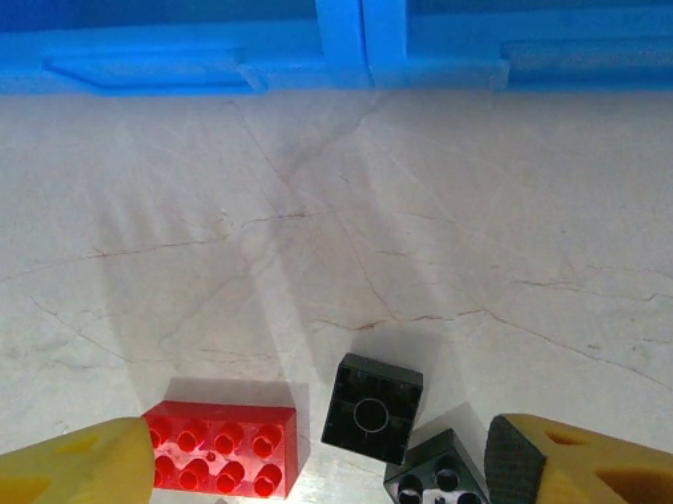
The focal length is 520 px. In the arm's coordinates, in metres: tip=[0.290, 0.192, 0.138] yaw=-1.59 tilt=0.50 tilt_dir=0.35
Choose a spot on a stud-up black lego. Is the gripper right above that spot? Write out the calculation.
Stud-up black lego: at (439, 490)
Where the gripper would land: (378, 334)
Error right in the image ≈ 0.023 m
Error up in the image ≈ -0.056 m
Image right, in the arm's axes = (cos(yaw), sin(yaw)) = (cos(-1.59), sin(-1.59)) = (-0.019, -1.000)
Image up, in the arm's axes = (-sin(yaw), cos(yaw)) = (1.000, -0.019)
Move = error right * image right + error up * image up = 0.023 * (-0.019, -1.000) + (-0.056) * (1.000, -0.019) = (-0.056, -0.022) m
New position = tip + move = (0.290, 0.192) + (-0.056, -0.022) = (0.234, 0.170) m
Length of the move = sqrt((-0.056)^2 + (-0.022)^2) = 0.060 m
Lined up (within 0.02 m)? 0.060 >= 0.02, so no
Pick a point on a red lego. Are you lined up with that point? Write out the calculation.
Red lego: at (222, 450)
Where the gripper would land: (378, 334)
Error right in the image ≈ -0.061 m
Error up in the image ≈ -0.044 m
Image right, in the arm's axes = (cos(yaw), sin(yaw)) = (cos(-1.59), sin(-1.59)) = (-0.019, -1.000)
Image up, in the arm's axes = (-sin(yaw), cos(yaw)) = (1.000, -0.019)
Move = error right * image right + error up * image up = -0.061 * (-0.019, -1.000) + (-0.044) * (1.000, -0.019) = (-0.043, 0.062) m
New position = tip + move = (0.290, 0.192) + (-0.043, 0.062) = (0.247, 0.254) m
Length of the move = sqrt((-0.043)^2 + 0.062^2) = 0.075 m
Lined up (within 0.02 m)? 0.075 >= 0.02, so no
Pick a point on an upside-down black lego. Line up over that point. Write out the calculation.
Upside-down black lego: at (374, 407)
Where the gripper would land: (378, 334)
Error right in the image ≈ -0.001 m
Error up in the image ≈ -0.024 m
Image right, in the arm's axes = (cos(yaw), sin(yaw)) = (cos(-1.59), sin(-1.59)) = (-0.019, -1.000)
Image up, in the arm's axes = (-sin(yaw), cos(yaw)) = (1.000, -0.019)
Move = error right * image right + error up * image up = -0.001 * (-0.019, -1.000) + (-0.024) * (1.000, -0.019) = (-0.024, 0.001) m
New position = tip + move = (0.290, 0.192) + (-0.024, 0.001) = (0.266, 0.193) m
Length of the move = sqrt((-0.024)^2 + 0.001^2) = 0.024 m
Lined up to begin with (within 0.02 m)? 0.024 >= 0.02, so no
